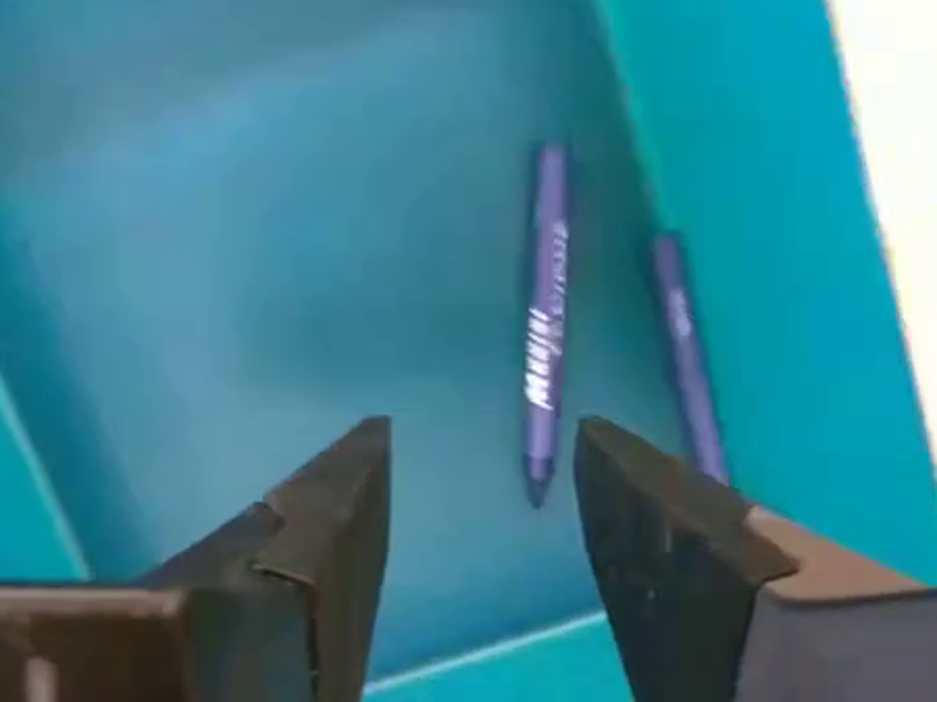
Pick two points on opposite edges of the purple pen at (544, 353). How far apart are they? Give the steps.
Real size ≈ 9.1 cm
Endpoints: (536, 505), (555, 145)
Apparent size = √((555 - 536)² + (505 - 145)²) = 361 px
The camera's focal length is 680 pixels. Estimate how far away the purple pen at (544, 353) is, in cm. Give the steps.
Distance from the camera = focal length × real size / apparent size = 680 × 9.1 / 361 = 17.1 cm
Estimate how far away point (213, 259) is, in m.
0.165
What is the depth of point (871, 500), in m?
0.124
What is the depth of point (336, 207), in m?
0.164
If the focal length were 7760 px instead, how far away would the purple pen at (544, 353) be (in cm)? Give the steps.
Distance from the camera = focal length × real size / apparent size = 7760 × 9.1 / 361 = 195.6 cm
